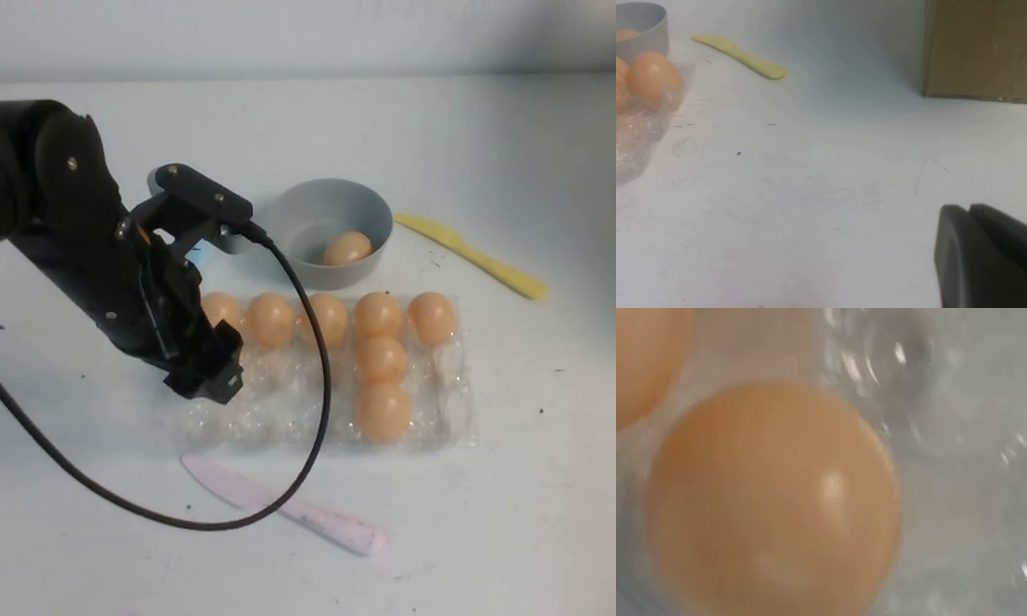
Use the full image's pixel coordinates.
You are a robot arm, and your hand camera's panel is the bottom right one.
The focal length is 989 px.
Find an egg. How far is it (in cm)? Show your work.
Location: (770, 512)
Edges: (644, 515), (900, 515)
Apparent size = 900 - 644 = 256 px
Real size ≈ 4.5 cm
Depth = focal length × real size / apparent size = 989 × 4.5 / 256 = 17.4 cm
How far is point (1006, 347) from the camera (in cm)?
22.0
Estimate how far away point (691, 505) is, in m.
0.17
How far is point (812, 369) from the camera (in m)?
0.22
